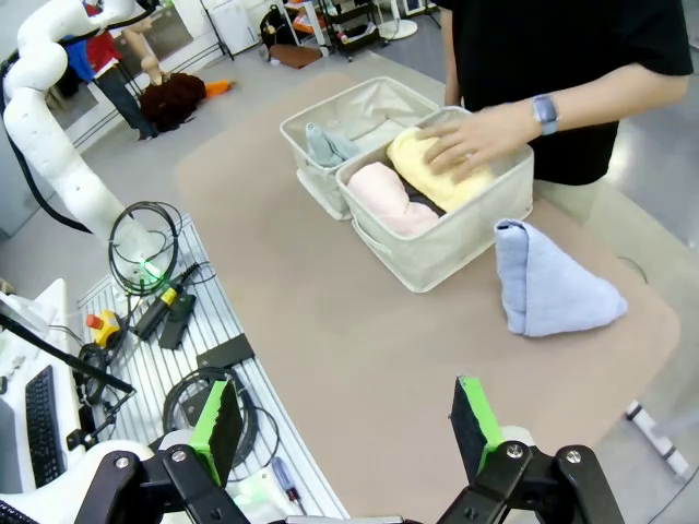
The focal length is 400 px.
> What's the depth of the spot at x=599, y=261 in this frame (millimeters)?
I'd estimate 588 mm.
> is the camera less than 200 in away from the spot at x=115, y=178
Yep.
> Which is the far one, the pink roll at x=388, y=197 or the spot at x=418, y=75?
The more distant is the spot at x=418, y=75.
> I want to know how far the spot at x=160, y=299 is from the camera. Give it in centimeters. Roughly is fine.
I'd estimate 95 cm.
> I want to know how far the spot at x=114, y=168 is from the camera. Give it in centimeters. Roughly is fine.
It's 309 cm away.
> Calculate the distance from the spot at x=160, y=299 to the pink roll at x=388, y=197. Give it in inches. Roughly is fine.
26 in
